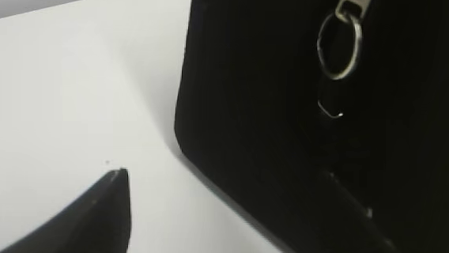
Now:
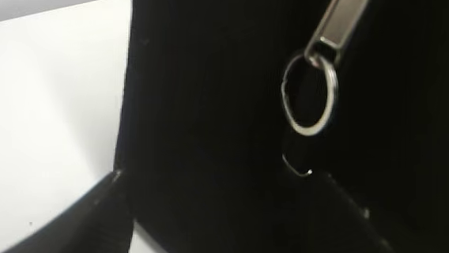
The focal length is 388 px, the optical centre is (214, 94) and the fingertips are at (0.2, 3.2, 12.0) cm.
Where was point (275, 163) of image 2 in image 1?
[311, 109]
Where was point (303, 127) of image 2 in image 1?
[334, 73]
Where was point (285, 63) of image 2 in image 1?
[320, 22]
